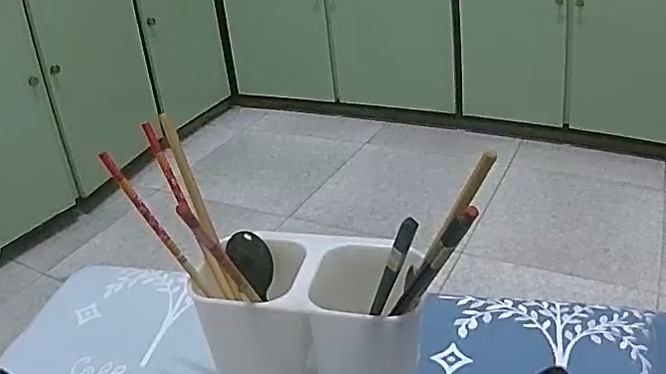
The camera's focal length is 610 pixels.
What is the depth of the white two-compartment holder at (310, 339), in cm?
39.3
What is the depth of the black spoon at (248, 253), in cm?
43.0
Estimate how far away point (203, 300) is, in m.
0.382
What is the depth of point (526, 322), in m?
0.480
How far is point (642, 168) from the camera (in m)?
1.609
